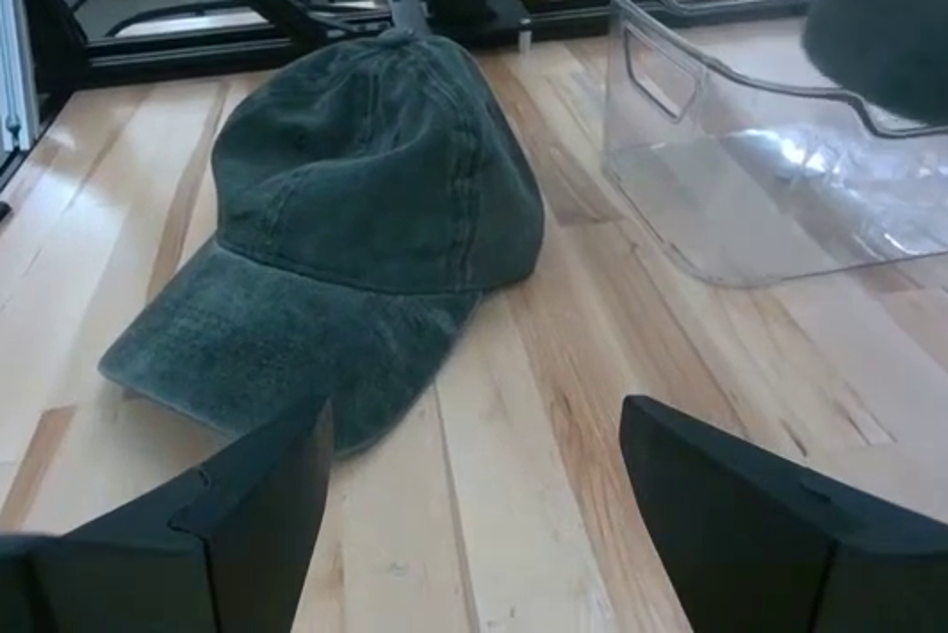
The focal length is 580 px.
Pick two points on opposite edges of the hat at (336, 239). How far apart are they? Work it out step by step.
Real size ≈ 14.6 cm
Edge pixels: (213, 175), (471, 309)
Size in pixels = sqrt((471 - 213)^2 + (309 - 175)^2) = 291 px
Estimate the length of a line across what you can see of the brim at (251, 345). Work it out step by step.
Real size ≈ 13.2 cm
Edge pixels: (133, 322), (429, 380)
Size in pixels = sqrt((429 - 133)^2 + (380 - 322)^2) = 302 px
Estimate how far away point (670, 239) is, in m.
0.325
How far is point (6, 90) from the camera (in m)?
0.448
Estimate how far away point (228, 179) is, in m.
0.289
